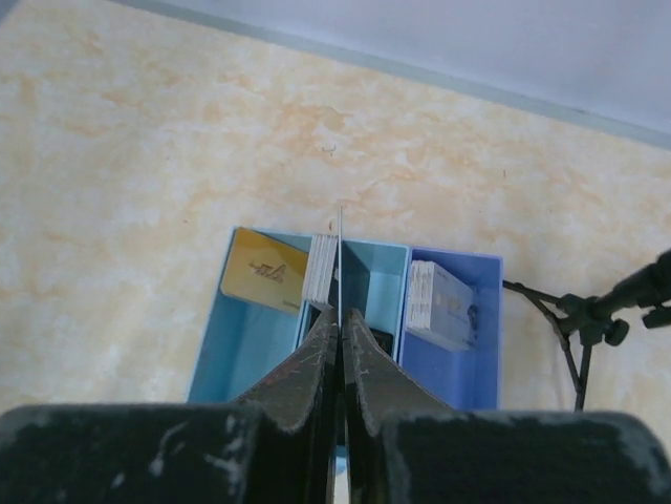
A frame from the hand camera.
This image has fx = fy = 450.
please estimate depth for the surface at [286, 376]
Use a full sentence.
The distance between the lens and the surface at [286, 376] is 9.0 centimetres.
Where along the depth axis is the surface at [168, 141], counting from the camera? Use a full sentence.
The image puts the surface at [168, 141] at a depth of 51.0 centimetres.
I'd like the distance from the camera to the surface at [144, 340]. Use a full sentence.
The surface at [144, 340] sits 42.7 centimetres from the camera.
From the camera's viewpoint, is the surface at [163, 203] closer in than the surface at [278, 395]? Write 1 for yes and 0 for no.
0
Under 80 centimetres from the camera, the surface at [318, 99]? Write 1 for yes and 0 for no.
1
